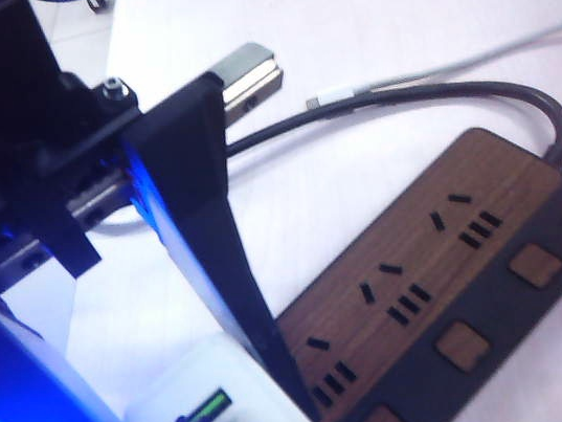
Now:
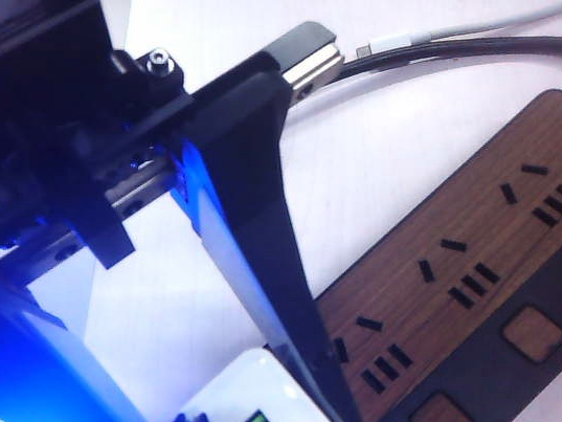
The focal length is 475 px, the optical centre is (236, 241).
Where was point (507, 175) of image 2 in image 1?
[436, 205]
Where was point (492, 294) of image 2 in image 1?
[425, 312]
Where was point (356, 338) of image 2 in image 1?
[307, 358]
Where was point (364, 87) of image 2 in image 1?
[314, 135]
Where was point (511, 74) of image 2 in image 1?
[442, 117]
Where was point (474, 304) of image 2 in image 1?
[410, 321]
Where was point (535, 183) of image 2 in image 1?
[460, 211]
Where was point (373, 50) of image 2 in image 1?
[320, 102]
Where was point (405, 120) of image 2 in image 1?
[351, 161]
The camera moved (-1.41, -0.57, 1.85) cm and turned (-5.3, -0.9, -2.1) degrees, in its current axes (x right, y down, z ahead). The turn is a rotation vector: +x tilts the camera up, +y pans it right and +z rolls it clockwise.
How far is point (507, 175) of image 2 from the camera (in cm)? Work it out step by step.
Match in image 1: (436, 205)
Lens distortion: small
Corrected for the turn = (436, 205) rotated by (5.3, 0.9, 2.1) degrees = (449, 168)
Shift in x = 449 - 507 = -58 px
Pixels from centre = 449 - 236 = 213 px
Depth = (focal length * move right - pixels from centre * move ahead) / shift = (475 * (-1.41) - 213 * 1.85) / (-58) = (-669.75 - 394.05) / (-58) = -1063.8 / (-58) = 18.3 cm
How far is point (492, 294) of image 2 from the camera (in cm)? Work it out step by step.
Match in image 1: (425, 312)
Lens distortion: small
Corrected for the turn = (425, 312) rotated by (5.3, 0.9, 2.1) degrees = (430, 275)
Shift in x = 430 - 492 = -62 px
Pixels from centre = 430 - 236 = 194 px
Depth = (focal length * move right - pixels from centre * move ahead) / shift = (475 * (-1.41) - 194 * 1.85) / (-62) = (-669.75 - 358.9) / (-62) = -1028.65 / (-62) = 16.6 cm
